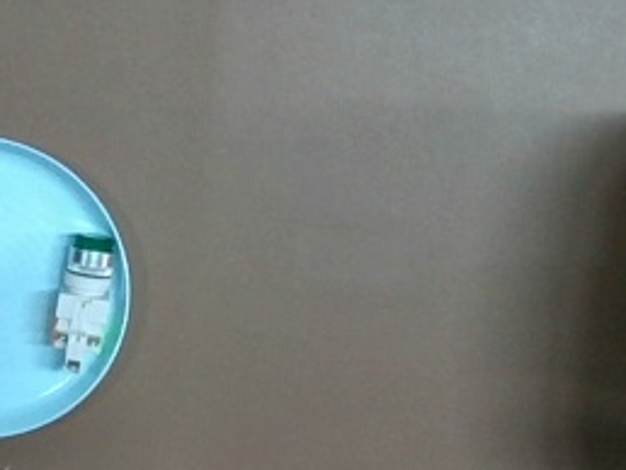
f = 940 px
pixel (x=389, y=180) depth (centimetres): 58.6
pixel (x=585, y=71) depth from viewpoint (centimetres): 59.7
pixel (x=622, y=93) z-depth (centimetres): 60.2
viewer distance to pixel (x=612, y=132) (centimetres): 60.5
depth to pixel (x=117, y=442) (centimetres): 57.8
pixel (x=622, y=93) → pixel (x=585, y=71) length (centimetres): 2.6
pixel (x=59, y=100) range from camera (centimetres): 54.6
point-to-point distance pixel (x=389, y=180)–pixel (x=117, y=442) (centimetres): 23.4
